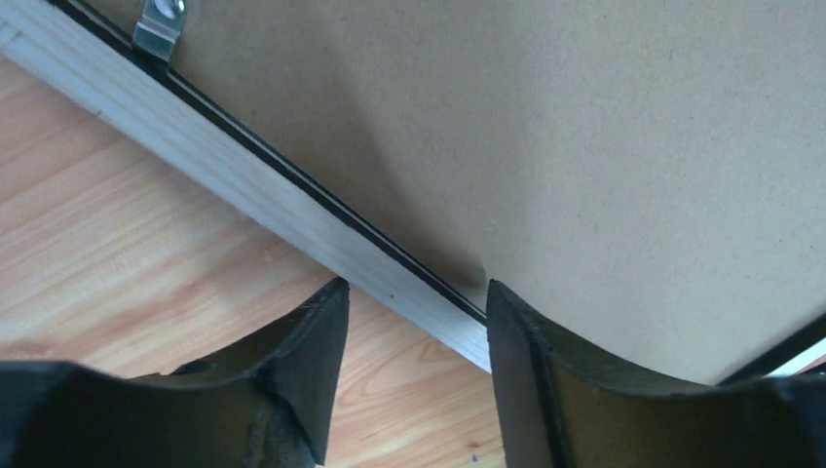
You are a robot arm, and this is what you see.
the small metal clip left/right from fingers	left 0.06 meters
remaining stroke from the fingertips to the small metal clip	0.02 meters
